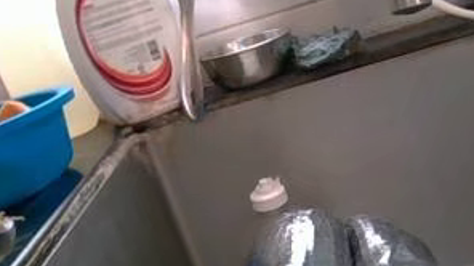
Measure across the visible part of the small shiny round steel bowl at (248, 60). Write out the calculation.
Real size: about 7.5 cm
Edges: (209, 74), (291, 47)
Size in pixels = sqrt((291 - 209)^2 + (74 - 47)^2) = 86 px
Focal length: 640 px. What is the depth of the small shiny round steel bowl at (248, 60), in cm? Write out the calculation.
Depth = focal length * real size / size in pixels = 640 * 7.5 / 86 = 55.8 cm
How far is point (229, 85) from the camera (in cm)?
56.2
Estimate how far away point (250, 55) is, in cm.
54.6
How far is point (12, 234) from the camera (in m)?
0.37
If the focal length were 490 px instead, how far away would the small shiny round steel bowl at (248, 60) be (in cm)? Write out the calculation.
Depth = focal length * real size / size in pixels = 490 * 7.5 / 86 = 42.7 cm
